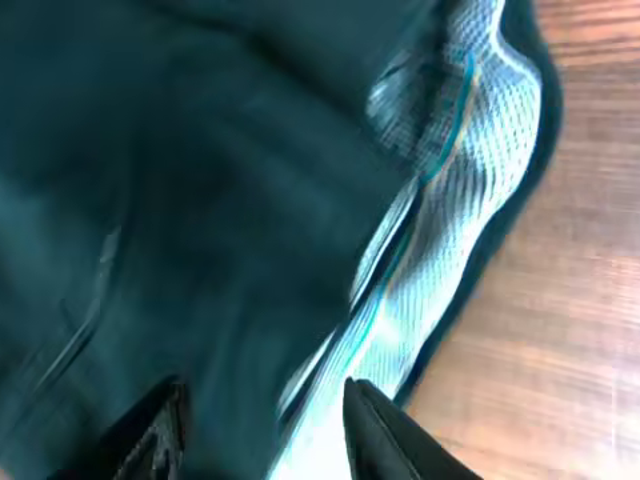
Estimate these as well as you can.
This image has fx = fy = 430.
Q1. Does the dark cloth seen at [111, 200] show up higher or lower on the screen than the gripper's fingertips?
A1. Higher

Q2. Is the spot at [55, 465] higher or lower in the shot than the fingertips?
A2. Lower

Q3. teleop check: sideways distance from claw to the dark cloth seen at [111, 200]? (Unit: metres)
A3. Left: 0.072 metres

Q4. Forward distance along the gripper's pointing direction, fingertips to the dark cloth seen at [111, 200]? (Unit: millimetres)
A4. 117 millimetres

